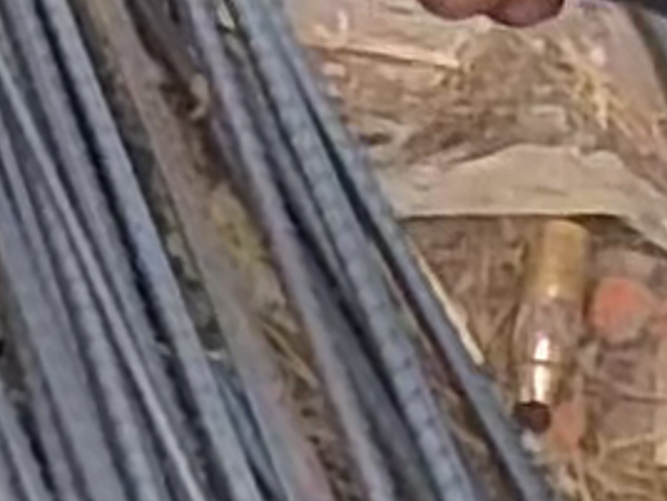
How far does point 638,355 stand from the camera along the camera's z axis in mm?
587

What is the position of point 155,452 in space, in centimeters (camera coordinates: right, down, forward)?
(-5.2, 5.9, 52.0)

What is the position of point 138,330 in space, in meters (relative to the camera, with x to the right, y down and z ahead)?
(-0.060, 0.024, 0.543)

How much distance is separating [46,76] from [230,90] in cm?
6.1

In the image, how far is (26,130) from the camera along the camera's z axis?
559 mm

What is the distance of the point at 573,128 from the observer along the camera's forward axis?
2.066ft

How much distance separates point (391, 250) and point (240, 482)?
0.10m

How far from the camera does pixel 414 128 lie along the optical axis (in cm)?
61.4

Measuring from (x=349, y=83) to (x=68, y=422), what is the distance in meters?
0.17

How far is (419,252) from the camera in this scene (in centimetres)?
59.4

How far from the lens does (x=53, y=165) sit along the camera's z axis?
559 mm

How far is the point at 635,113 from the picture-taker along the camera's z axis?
2.087 ft

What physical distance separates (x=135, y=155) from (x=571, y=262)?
0.15 meters

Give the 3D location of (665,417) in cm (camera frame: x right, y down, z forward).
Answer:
(10.7, 5.4, 57.7)

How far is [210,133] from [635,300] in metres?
0.15

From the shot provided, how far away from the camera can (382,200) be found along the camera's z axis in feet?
1.95

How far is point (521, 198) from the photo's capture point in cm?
57.9
